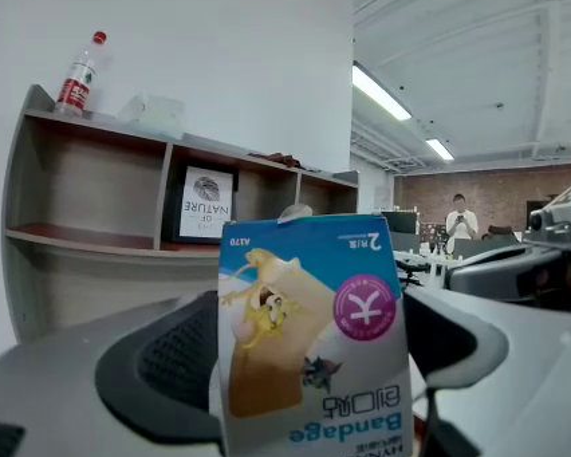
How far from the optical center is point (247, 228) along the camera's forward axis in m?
0.114

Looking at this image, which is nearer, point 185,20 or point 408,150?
point 185,20

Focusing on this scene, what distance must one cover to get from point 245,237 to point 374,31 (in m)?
2.393

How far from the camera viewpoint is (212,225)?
506 mm

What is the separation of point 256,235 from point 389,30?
7.836 feet

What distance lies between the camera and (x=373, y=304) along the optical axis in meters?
0.098

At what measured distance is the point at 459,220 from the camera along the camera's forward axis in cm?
222.8

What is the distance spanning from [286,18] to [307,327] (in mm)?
986

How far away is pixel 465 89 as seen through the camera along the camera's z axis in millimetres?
1620

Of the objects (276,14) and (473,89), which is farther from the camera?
(473,89)

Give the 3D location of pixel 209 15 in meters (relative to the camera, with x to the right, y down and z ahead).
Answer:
(-0.267, -0.656, 0.419)

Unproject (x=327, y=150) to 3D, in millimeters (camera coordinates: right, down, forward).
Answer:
(164, -305, 743)

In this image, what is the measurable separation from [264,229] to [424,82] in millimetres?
3031

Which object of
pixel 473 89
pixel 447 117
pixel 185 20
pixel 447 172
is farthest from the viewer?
pixel 447 172

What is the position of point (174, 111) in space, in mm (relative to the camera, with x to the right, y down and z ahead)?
(-241, -237, 362)

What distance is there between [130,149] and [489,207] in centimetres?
558.3

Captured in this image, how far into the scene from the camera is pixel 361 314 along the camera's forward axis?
3.90 inches

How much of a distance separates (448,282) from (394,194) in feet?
19.552

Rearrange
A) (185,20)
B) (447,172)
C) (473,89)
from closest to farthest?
(185,20) → (473,89) → (447,172)

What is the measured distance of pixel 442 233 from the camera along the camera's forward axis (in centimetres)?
228.2

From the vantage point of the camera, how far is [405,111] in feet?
6.253

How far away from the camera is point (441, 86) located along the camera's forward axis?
175.0cm

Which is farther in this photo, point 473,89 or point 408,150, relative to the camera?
point 408,150
